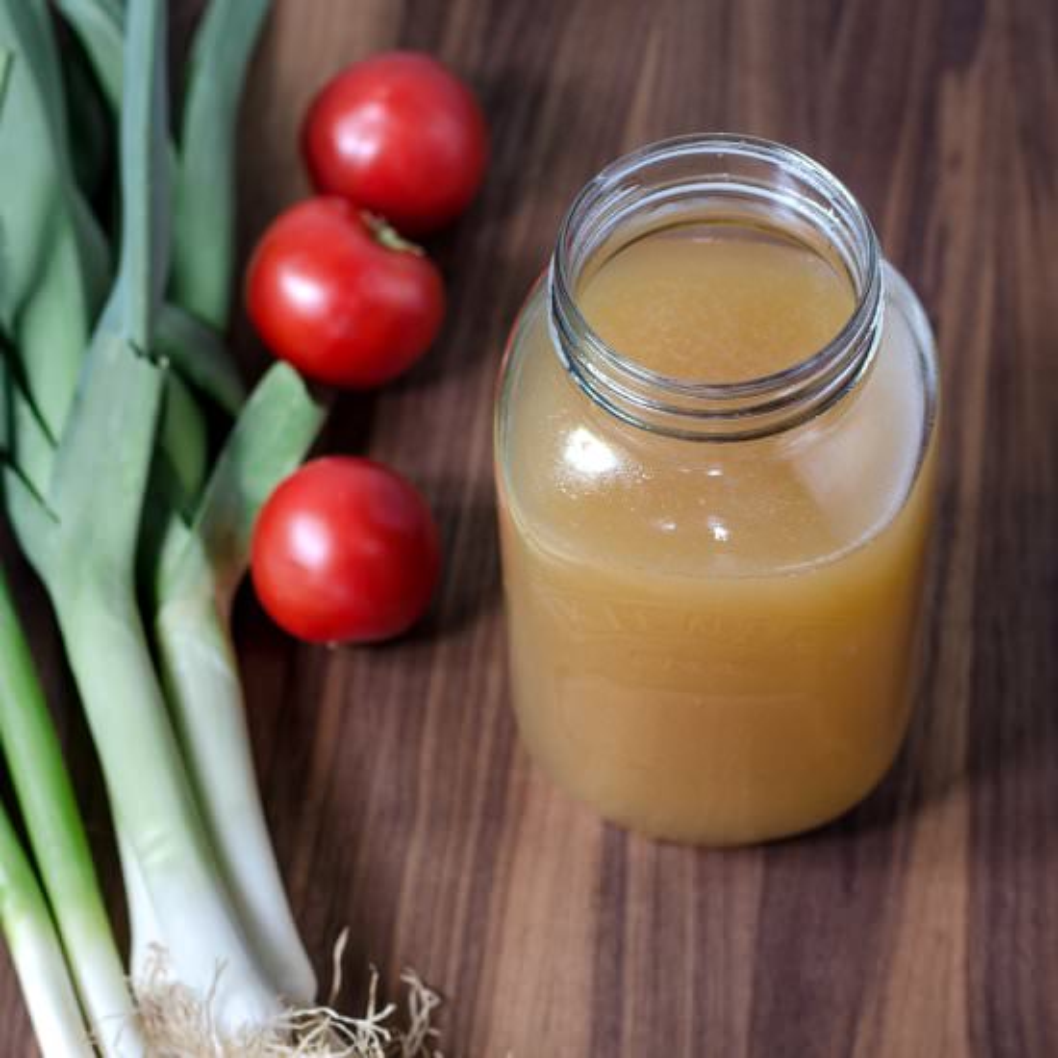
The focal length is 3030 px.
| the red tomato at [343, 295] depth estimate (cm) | 94 |
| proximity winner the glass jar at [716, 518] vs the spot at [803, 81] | glass jar at [716, 518] |
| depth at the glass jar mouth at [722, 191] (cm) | 80 |
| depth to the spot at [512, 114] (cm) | 103 |
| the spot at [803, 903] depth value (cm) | 89 |
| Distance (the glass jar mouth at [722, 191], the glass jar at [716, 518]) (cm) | 9 |
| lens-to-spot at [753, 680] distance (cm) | 82 |
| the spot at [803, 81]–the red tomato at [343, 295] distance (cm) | 19 |
